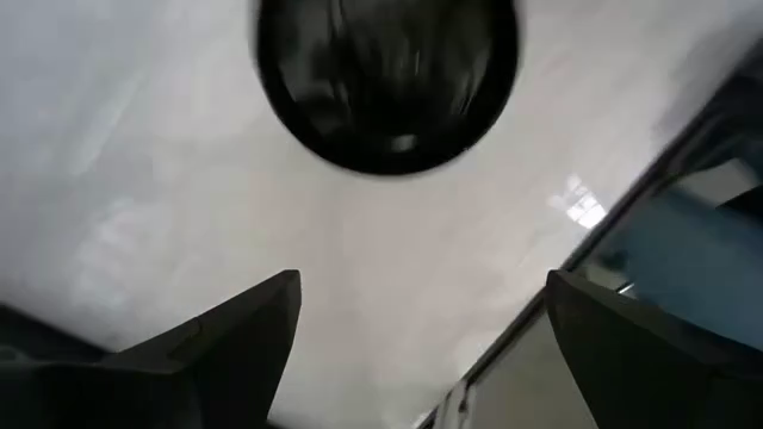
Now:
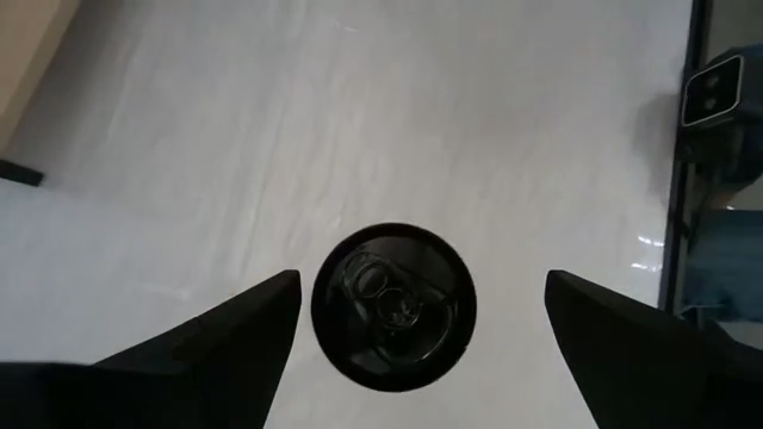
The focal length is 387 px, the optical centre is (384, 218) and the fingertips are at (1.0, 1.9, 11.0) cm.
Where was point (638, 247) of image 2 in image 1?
[609, 175]
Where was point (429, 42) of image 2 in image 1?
out of view
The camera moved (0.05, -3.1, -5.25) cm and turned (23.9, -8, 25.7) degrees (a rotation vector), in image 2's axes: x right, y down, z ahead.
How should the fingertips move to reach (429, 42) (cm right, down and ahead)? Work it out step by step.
Match in image 1: out of view, so can't triangulate
Depth by eye ≈ 31.2 cm
Right of the camera = (x - centre x) × depth / focal length = (429 - 384) × 31.2 / 387 = 3.6 cm
Down from the camera = (y - centre y) × depth / focal length = (42 - 218) × 31.2 / 387 = -14.2 cm
Offset = (right, down, depth) - fingertips = (3.6, -14.2, 31.2) - (1.0, 1.9, 11.0) = (2.6, -16.1, 20.2) cm
Between the fingers? no
